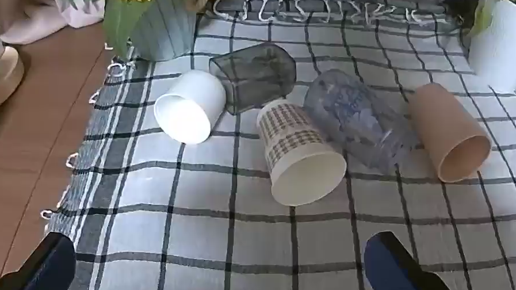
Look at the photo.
- Which half of the frame is the better place to drop a tool that must not touch the pink cup at (x=447, y=133), right or left?
- left
- Going straight to the plaid paper cup at (x=298, y=151) from the white cup at (x=190, y=107), does the wrist move toward the image's left or right side?
- right
- From the camera's view, which side of the pink cup at (x=447, y=133) should I push, right or left, to slide it away from the plaid paper cup at (x=298, y=151)?
- left
